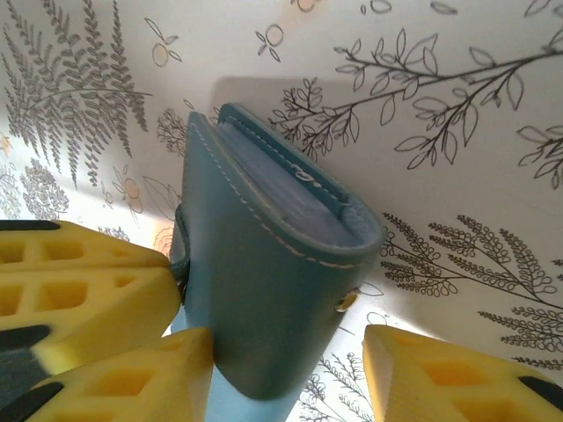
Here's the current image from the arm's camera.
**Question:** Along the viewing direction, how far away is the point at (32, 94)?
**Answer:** about 7.7 inches

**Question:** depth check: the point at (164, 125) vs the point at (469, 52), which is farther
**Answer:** the point at (164, 125)

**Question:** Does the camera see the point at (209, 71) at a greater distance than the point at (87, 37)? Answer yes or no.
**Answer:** no

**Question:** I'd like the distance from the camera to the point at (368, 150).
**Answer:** about 3.6 inches

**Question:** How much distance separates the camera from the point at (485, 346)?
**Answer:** about 3.5 inches

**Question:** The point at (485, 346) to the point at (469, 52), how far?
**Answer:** about 2.9 inches

